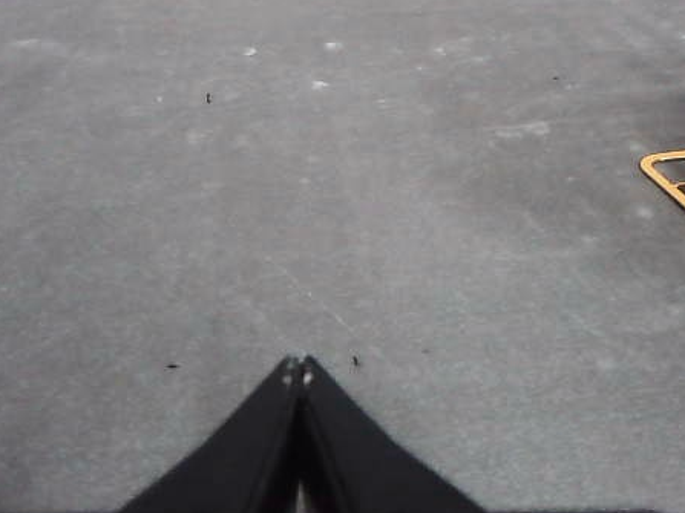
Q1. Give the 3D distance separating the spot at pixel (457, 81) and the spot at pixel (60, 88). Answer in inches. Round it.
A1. Just about 11 inches.

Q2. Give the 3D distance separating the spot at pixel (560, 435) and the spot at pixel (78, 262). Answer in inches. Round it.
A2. Just about 9 inches.

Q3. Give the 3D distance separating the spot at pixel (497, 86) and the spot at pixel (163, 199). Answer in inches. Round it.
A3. Just about 9 inches.

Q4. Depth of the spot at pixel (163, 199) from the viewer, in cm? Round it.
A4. 36 centimeters, roughly.

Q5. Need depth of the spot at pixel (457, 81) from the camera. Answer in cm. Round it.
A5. Approximately 47 centimeters.

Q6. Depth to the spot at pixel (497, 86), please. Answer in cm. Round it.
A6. It's about 47 centimeters away.

